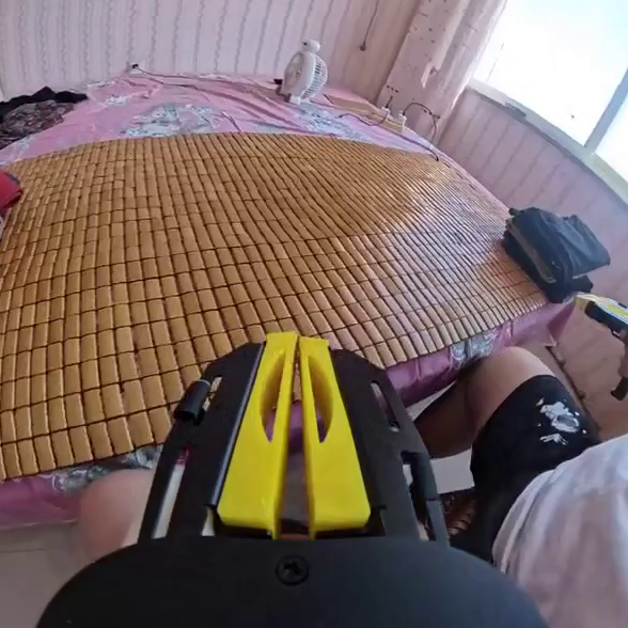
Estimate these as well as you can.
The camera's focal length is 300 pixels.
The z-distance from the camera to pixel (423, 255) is 70.5 cm.
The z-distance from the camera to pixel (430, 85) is 166.1 cm.
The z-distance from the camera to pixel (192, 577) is 3.9 cm.
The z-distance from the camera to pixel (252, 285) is 49.3 cm.
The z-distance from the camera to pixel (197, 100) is 107.9 cm.
